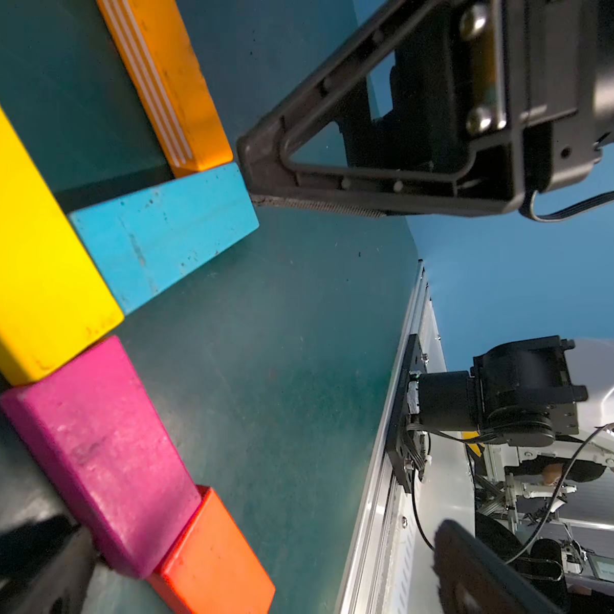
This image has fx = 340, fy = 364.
the depth at the magenta block at (83,416)? In centimetres, please. Reply in plain English. Answer: Looking through the camera, the magenta block at (83,416) is about 9 cm away.
what length is the magenta block at (83,416)
In centimetres, please. Reply in plain English. Answer: Physically, the magenta block at (83,416) is about 6 cm in length.
